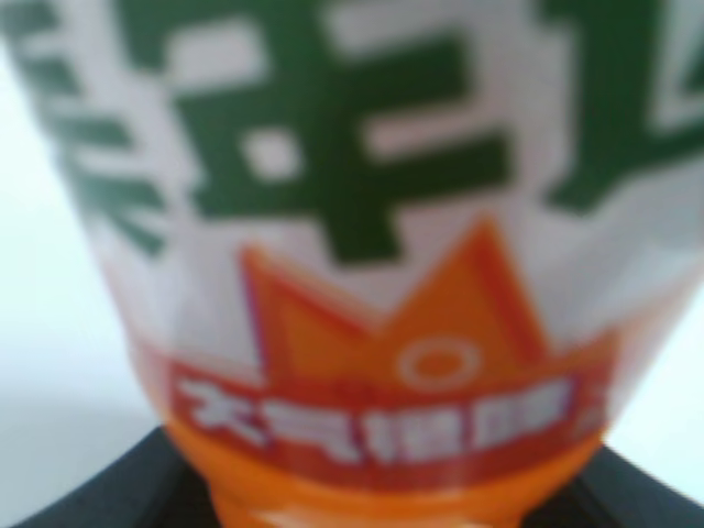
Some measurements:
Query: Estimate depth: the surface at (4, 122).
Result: ~0.287 m
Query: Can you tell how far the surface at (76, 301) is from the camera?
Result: ~0.216 m
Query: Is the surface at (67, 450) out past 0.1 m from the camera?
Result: yes
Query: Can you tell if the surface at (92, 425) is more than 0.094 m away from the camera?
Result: yes
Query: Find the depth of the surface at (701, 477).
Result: ~0.176 m
